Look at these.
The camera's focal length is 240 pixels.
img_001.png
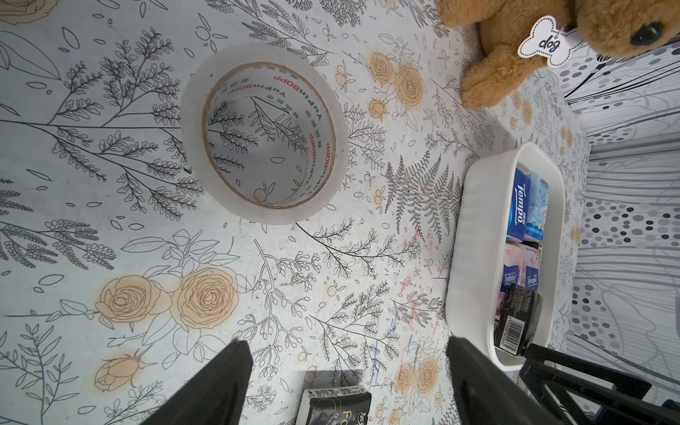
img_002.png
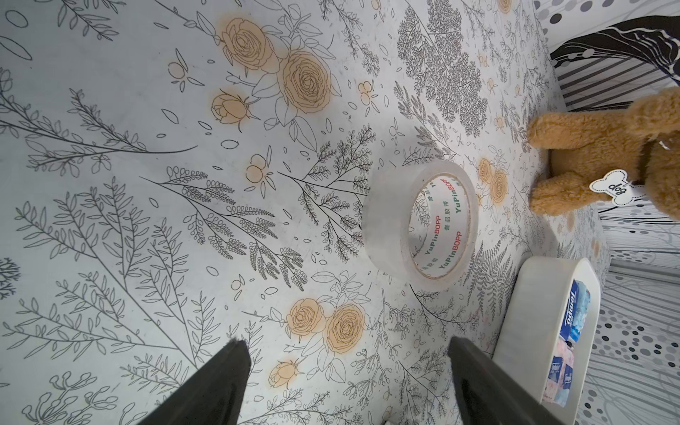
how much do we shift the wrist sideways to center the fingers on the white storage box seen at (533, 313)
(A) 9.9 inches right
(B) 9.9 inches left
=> A
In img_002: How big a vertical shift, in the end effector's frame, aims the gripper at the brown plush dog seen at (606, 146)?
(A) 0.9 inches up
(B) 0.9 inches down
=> A
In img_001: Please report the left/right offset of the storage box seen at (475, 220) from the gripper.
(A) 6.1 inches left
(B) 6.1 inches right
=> B
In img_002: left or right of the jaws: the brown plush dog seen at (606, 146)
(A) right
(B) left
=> A
